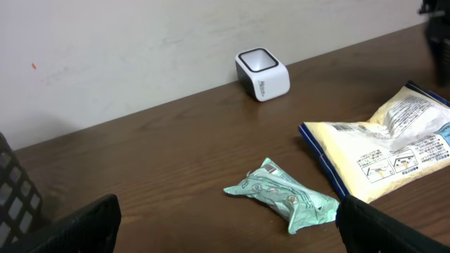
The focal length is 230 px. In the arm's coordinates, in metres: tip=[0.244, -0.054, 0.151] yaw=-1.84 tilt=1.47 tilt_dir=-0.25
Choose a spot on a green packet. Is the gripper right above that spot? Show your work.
Green packet: at (306, 207)
Going straight down, the gripper lands: below the image
Offset right in the image ~ 0.064 m
Offset up in the image ~ 0.096 m
Image right, in the arm's axes = (cos(yaw), sin(yaw)) = (cos(-1.84), sin(-1.84)) = (-0.266, -0.964)
Image up, in the arm's axes = (-sin(yaw), cos(yaw)) = (0.964, -0.266)
Move = offset right * image right + offset up * image up = 0.064 * (-0.266, -0.964) + 0.096 * (0.964, -0.266) = (0.076, -0.087) m
Goal = tip + move = (0.244, -0.054) + (0.076, -0.087) = (0.320, -0.141) m
Distance to move = sqrt(0.076**2 + (-0.087)**2) = 0.116 m
Lined up (within 0.02 m)? 0.116 >= 0.02, so no
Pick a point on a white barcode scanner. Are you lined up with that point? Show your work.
White barcode scanner: at (263, 74)
Going straight down, the gripper lands: below the image
Offset right in the image ~ 0.061 m
Offset up in the image ~ 0.400 m
Image right, in the arm's axes = (cos(yaw), sin(yaw)) = (cos(-1.84), sin(-1.84)) = (-0.266, -0.964)
Image up, in the arm's axes = (-sin(yaw), cos(yaw)) = (0.964, -0.266)
Move = offset right * image right + offset up * image up = 0.061 * (-0.266, -0.964) + 0.400 * (0.964, -0.266) = (0.369, -0.165) m
Goal = tip + move = (0.244, -0.054) + (0.369, -0.165) = (0.613, -0.219) m
Distance to move = sqrt(0.369**2 + (-0.165)**2) = 0.404 m
Lined up (within 0.02 m)? 0.404 >= 0.02, so no
